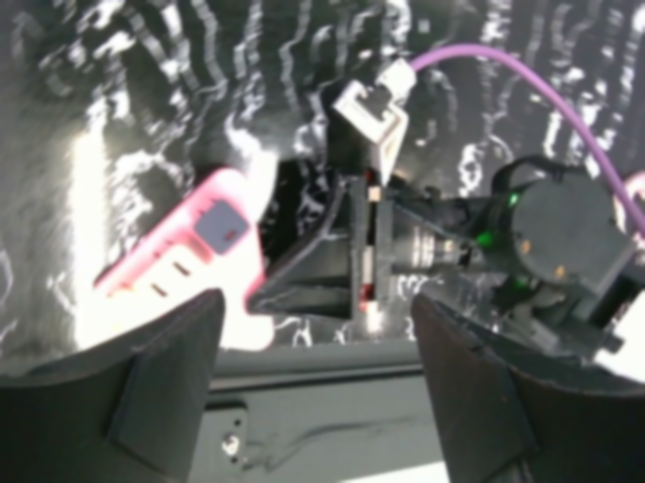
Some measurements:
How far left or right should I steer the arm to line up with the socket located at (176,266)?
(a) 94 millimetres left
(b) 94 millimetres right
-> a
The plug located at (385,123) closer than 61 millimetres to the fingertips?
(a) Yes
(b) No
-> b
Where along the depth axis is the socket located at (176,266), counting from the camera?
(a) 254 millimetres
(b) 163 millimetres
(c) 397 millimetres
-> a
